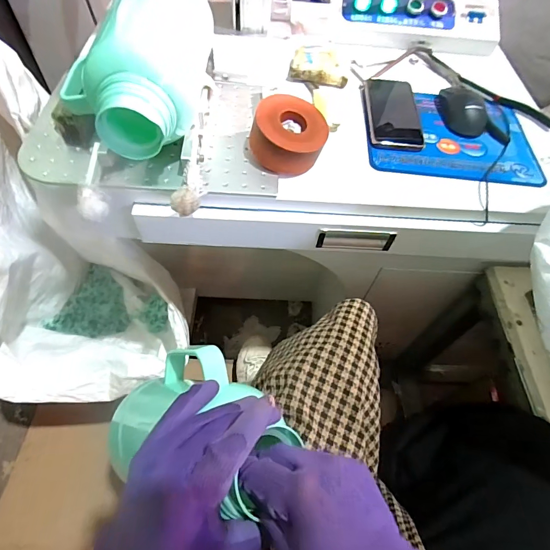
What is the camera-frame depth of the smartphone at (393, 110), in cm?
57.2
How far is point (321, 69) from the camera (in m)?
0.596
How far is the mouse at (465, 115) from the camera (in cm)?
58.3
